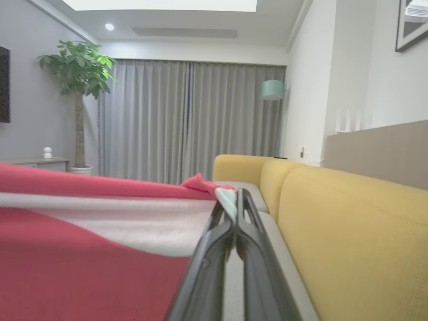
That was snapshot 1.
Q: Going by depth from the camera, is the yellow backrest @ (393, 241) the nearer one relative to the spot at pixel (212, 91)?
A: Yes.
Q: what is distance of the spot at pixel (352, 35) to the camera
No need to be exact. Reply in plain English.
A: The depth is 149 centimetres.
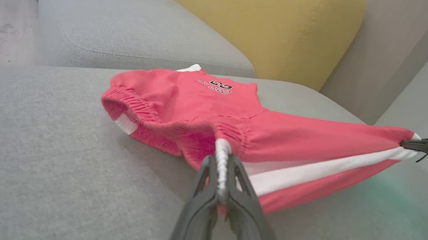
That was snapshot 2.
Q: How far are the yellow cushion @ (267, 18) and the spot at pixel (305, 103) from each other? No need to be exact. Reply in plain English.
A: About 42 centimetres.
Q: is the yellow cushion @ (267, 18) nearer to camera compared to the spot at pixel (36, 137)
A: No.
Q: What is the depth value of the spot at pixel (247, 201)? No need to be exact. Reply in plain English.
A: 8 centimetres or so.
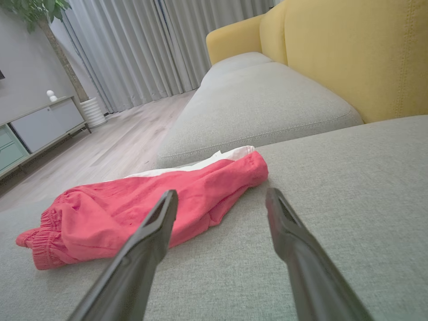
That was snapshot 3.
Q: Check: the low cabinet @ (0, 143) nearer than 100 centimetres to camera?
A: No.
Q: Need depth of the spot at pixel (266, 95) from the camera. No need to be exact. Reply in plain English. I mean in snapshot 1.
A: 293 centimetres, roughly.
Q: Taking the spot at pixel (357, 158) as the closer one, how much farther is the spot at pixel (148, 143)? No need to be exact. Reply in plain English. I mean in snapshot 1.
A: Looks like 260 centimetres.
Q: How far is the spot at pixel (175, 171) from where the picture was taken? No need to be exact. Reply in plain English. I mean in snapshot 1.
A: Estimated at 363 centimetres.
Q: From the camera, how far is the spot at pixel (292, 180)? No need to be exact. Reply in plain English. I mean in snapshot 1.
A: Maybe 115 centimetres.
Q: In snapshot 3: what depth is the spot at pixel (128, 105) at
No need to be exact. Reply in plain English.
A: 379 centimetres from the camera.
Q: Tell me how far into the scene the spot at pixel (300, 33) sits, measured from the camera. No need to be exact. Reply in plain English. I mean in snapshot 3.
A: That's 102 centimetres.
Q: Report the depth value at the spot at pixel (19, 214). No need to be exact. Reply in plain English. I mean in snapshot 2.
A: I'd estimate 14 centimetres.
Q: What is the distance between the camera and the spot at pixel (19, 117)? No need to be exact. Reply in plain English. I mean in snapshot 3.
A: Depth: 201 centimetres.
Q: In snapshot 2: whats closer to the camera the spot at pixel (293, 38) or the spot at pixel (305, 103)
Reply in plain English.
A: The spot at pixel (305, 103) is closer to the camera.
